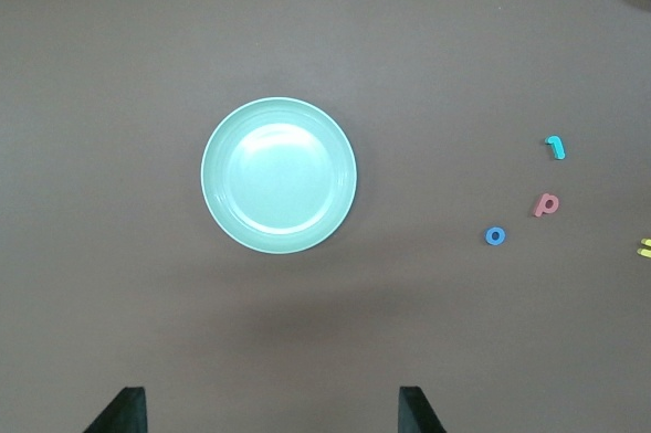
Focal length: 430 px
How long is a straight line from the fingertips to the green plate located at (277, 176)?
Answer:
About 0.421 metres.
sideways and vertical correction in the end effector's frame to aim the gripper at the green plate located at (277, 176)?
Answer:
Left: 0.020 metres, up: 0.103 metres.
